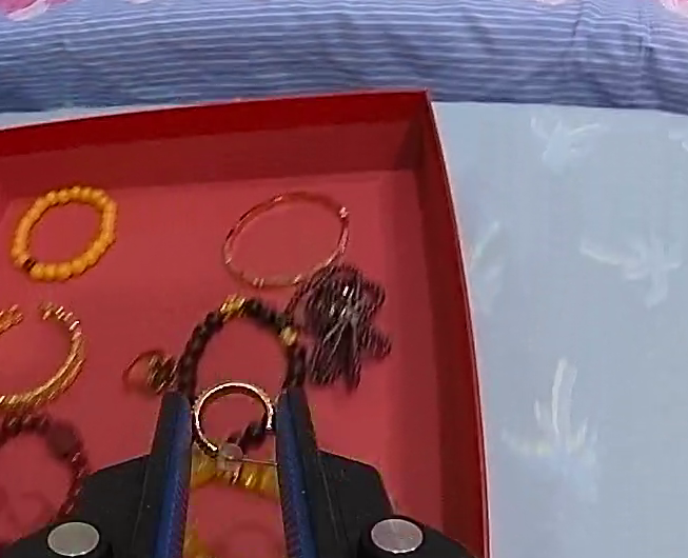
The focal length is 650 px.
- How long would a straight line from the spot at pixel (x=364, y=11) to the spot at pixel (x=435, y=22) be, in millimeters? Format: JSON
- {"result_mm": 46}
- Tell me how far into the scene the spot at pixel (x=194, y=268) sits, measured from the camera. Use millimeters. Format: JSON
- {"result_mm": 297}
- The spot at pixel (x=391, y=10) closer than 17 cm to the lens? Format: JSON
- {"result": false}
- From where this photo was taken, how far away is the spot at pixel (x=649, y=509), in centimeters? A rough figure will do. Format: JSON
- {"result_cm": 21}
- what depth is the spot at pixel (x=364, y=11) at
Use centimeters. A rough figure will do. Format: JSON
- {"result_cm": 39}
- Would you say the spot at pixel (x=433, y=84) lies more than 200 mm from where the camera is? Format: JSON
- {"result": true}
